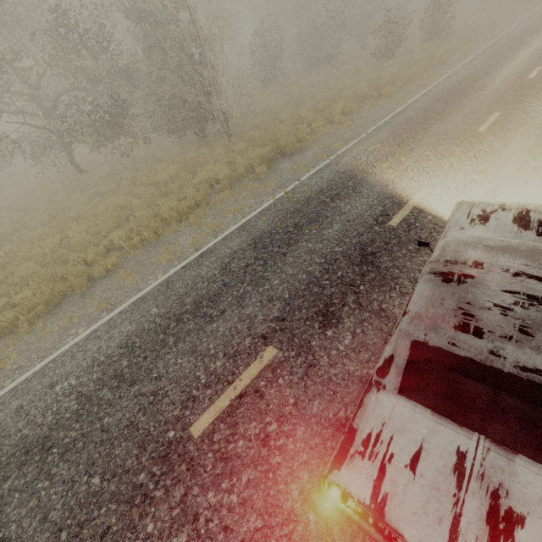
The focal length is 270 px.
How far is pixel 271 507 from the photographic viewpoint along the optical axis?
2.68 metres

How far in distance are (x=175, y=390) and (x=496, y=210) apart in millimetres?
5125

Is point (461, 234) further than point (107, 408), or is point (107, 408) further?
point (107, 408)

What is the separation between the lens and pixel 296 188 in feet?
26.5

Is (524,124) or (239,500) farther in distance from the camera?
(524,124)

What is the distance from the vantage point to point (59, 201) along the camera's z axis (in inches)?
554

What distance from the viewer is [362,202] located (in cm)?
639

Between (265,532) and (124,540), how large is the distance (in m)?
1.49

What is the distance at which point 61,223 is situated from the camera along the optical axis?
10.6m

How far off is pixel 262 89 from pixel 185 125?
1405 centimetres

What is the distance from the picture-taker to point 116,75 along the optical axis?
13.3 m

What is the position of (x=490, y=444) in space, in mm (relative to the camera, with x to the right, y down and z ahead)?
(1558, 1228, 1921)

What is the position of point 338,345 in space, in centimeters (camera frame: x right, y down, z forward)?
(95, 104, 381)

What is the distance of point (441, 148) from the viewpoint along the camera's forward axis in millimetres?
7406

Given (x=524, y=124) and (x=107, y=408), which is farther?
(x=524, y=124)

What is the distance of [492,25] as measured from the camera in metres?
19.8

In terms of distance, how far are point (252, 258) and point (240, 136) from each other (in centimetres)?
1030

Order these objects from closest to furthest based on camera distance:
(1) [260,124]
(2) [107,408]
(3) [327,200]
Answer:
(2) [107,408] < (3) [327,200] < (1) [260,124]

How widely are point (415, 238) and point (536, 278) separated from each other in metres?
2.95

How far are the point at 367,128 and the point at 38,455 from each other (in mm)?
13007

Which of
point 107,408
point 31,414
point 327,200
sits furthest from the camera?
point 327,200

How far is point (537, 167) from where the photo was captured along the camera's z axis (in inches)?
226
